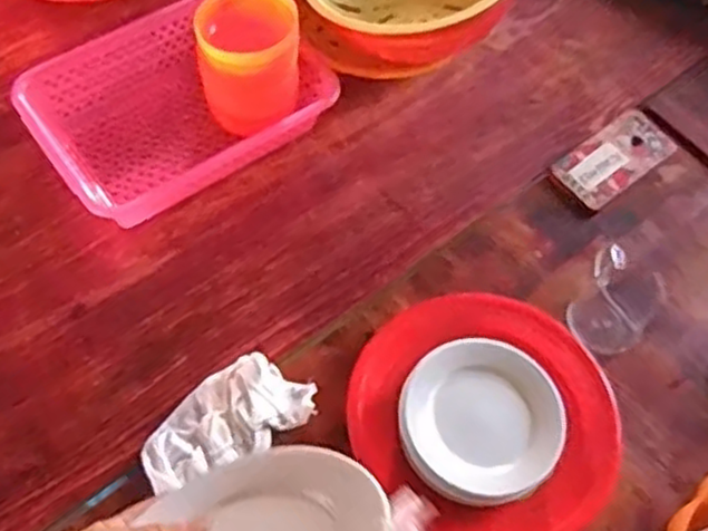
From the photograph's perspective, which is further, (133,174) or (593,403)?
(133,174)

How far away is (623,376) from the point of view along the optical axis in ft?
2.85

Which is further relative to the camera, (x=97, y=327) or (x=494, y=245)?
(x=494, y=245)

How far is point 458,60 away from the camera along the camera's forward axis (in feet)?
3.39

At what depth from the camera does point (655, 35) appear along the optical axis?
108.9 cm

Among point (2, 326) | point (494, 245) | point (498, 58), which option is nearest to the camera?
point (2, 326)

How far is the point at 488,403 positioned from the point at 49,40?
68.0 centimetres

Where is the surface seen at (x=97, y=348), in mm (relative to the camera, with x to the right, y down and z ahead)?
(-257, 84, 811)

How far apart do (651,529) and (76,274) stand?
0.62 meters

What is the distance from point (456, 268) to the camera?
897 millimetres

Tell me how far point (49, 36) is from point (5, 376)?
44.5cm

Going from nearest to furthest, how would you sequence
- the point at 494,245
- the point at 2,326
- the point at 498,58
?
the point at 2,326 → the point at 494,245 → the point at 498,58

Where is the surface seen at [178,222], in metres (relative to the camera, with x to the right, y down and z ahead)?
(-0.191, -0.046, 0.891)

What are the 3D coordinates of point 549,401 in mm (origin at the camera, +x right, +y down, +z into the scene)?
(181, 127, 771)

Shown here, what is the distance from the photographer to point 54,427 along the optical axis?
2.523 ft

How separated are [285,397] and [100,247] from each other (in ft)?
0.86

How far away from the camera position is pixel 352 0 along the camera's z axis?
39.70 inches

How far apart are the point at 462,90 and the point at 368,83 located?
11.6 centimetres

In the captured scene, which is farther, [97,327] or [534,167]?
[534,167]

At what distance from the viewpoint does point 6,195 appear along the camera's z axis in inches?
34.87

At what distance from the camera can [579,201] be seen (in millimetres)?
951

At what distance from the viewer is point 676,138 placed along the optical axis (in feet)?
3.33

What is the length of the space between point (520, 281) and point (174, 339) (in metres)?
0.37
